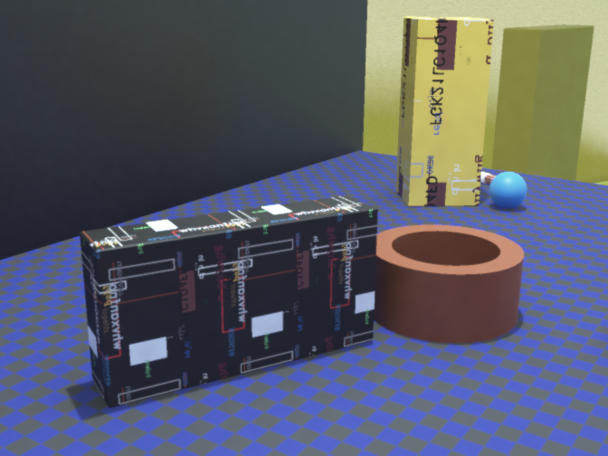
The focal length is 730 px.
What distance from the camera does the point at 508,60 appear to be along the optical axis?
2.280 meters

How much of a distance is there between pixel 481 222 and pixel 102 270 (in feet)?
1.512

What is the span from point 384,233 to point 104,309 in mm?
230

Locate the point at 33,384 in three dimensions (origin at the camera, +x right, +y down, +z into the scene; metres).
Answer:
(-0.155, 0.089, 0.423)

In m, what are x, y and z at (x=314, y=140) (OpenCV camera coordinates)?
(0.014, -0.117, 0.982)

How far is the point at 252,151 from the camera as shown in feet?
2.874

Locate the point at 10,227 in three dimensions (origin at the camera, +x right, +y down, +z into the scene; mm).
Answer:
(-247, 0, 623)

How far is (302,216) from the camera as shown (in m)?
0.431

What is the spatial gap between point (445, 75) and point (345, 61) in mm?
286

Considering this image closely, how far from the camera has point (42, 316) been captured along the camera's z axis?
512 millimetres

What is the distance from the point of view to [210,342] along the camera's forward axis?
1.368 ft

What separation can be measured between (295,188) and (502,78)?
1637 mm

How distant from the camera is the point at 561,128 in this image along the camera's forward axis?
8.485 feet

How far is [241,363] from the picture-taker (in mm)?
431

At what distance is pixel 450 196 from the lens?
0.789 m

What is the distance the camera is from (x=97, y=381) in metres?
0.415

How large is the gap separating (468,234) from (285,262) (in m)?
0.175

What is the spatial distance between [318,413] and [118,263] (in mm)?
133
